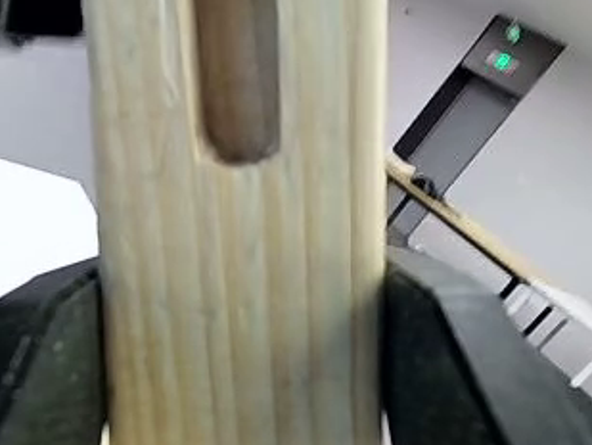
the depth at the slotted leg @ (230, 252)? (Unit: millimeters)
80 mm

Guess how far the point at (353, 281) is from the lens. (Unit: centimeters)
8.0 cm

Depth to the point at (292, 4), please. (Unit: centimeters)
7.6 cm

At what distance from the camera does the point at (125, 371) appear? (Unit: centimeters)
8.4 cm

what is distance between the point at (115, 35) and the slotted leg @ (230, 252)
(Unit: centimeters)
3.4 cm

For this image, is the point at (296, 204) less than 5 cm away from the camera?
no

